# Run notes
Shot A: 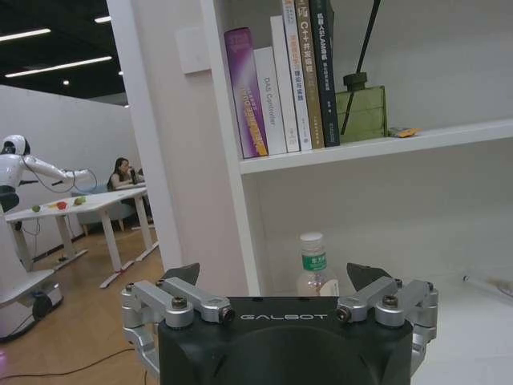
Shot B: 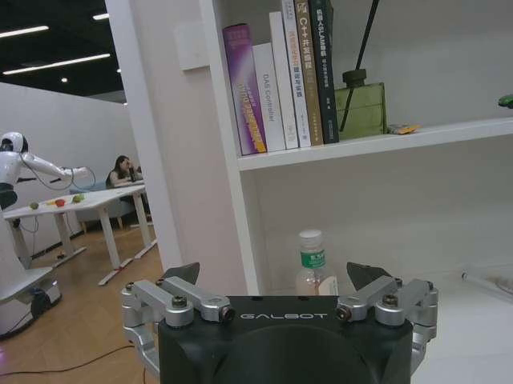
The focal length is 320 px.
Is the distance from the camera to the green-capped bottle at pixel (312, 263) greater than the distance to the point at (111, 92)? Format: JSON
{"answer": false}
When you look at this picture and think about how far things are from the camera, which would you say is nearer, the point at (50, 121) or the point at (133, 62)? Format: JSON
{"answer": "point at (133, 62)"}
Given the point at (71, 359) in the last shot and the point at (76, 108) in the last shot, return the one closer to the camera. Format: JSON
{"answer": "point at (71, 359) in the last shot"}
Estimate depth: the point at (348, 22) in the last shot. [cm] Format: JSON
{"answer_cm": 64.2}
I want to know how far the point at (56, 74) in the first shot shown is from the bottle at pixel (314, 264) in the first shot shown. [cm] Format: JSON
{"answer_cm": 658.0}
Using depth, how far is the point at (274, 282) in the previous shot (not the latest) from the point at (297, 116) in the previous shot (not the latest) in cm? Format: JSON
{"answer_cm": 43.0}
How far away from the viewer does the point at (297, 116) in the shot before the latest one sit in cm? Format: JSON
{"answer_cm": 50.9}
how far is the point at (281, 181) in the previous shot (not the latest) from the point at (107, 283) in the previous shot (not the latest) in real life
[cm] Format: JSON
{"answer_cm": 273.4}
